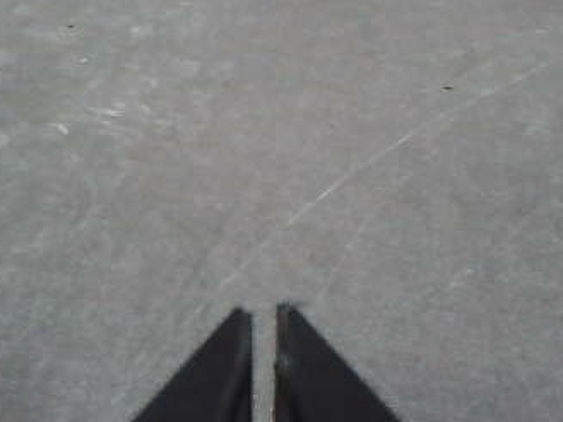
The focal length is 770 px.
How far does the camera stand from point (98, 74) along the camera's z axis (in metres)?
0.410

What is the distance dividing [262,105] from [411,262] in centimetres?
13.0

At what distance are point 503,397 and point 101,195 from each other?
6.99 inches

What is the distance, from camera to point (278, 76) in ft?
1.430

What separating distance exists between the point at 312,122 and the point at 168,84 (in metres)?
0.081

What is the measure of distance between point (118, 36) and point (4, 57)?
0.225 feet

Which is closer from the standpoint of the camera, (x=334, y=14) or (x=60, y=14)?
(x=60, y=14)

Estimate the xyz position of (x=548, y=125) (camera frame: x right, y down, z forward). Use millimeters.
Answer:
(148, -48, 432)

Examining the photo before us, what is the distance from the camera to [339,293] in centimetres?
30.4

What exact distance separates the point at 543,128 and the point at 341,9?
168 millimetres

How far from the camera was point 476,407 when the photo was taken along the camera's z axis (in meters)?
0.270

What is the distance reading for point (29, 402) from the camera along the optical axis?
0.811 feet

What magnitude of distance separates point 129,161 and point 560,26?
13.76 inches

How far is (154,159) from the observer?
35.6 centimetres

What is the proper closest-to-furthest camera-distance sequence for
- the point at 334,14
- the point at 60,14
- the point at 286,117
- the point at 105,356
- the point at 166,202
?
the point at 105,356 → the point at 166,202 → the point at 286,117 → the point at 60,14 → the point at 334,14

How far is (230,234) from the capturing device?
322 mm

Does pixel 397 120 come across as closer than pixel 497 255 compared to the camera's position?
No

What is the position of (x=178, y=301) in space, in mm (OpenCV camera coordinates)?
(-38, 33, 289)

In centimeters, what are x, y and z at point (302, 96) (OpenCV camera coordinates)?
(1.1, -6.3, 42.2)

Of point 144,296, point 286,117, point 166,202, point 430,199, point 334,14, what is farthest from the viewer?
point 334,14

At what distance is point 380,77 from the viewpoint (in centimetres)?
45.1

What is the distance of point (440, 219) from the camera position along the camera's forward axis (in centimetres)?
35.1
